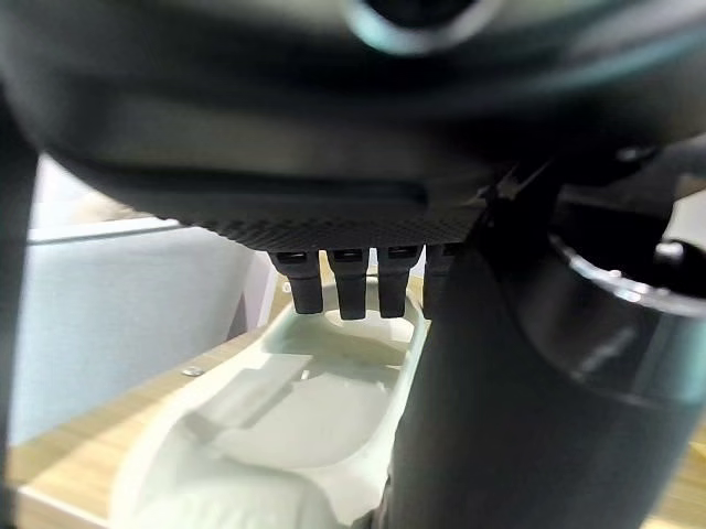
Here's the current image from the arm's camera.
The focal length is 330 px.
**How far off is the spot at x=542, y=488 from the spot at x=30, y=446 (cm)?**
15.8 centimeters

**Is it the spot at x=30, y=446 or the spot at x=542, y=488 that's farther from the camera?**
The spot at x=30, y=446

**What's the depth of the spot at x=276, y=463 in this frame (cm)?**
14.5 centimeters

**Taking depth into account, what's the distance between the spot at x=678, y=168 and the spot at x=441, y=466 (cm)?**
6.5 centimeters

